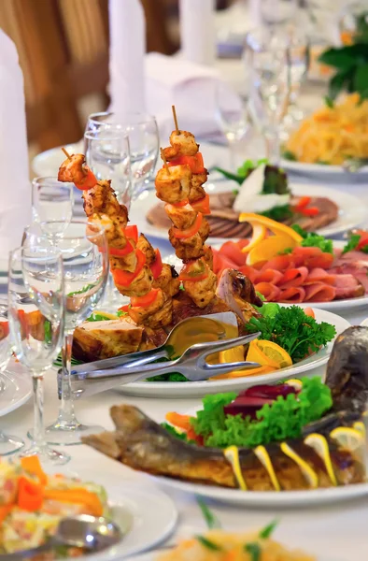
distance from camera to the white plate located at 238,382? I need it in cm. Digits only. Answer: 133
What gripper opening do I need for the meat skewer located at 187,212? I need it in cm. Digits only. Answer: 4
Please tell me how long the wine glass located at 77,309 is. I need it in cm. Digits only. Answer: 19
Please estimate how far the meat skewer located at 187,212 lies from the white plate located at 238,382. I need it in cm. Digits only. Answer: 17
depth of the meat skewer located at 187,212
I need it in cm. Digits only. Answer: 138
